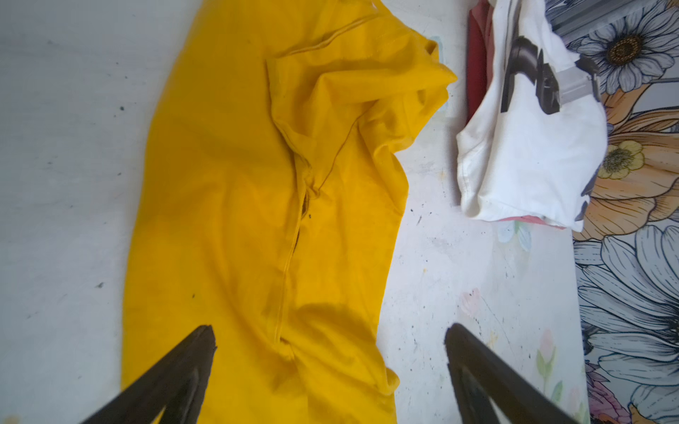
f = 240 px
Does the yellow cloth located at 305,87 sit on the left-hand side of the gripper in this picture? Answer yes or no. yes
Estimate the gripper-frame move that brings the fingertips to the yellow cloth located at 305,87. 17 millimetres left, 81 millimetres up, 140 millimetres forward
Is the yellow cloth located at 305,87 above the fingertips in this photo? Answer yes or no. yes
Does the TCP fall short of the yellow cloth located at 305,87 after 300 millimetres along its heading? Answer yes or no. no
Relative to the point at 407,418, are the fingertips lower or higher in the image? higher
